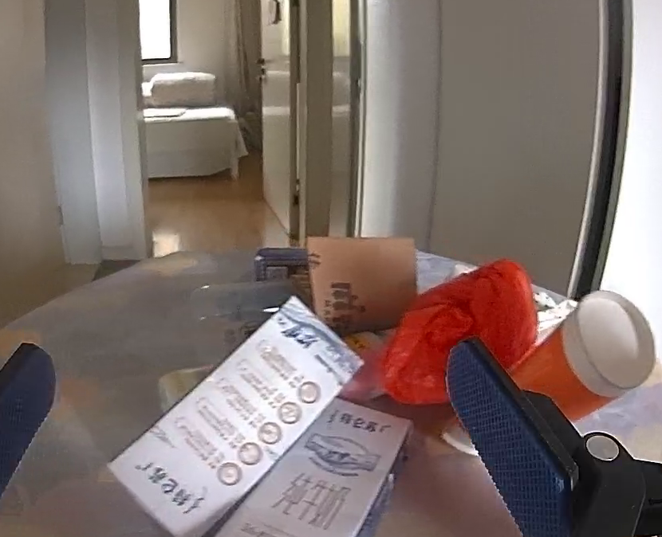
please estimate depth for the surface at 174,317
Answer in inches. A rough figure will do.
Approximately 16 in.

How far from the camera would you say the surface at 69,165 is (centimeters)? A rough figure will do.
Approximately 205 cm.

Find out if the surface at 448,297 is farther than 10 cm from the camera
Yep.

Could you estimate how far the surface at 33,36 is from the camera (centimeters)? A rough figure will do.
Approximately 91 cm.

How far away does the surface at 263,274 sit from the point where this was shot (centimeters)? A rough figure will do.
Approximately 40 cm.

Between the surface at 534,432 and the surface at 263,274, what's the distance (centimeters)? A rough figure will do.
Approximately 33 cm.

